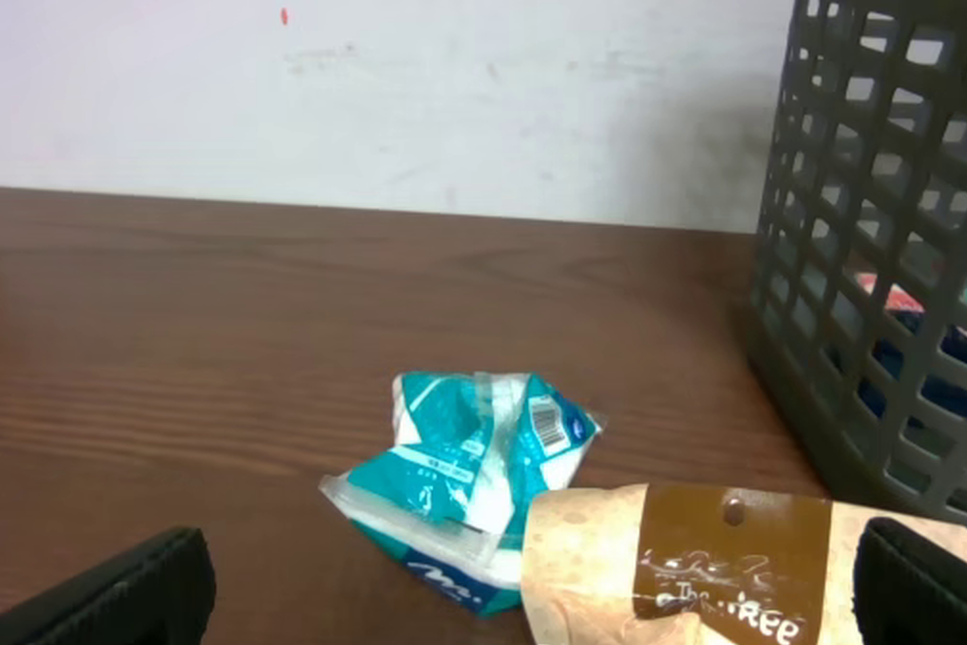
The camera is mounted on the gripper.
> In the wrist view, how should the gripper be shifted to sit in line with the brown packet (inches)? Round it.
right 3 inches, down 4 inches
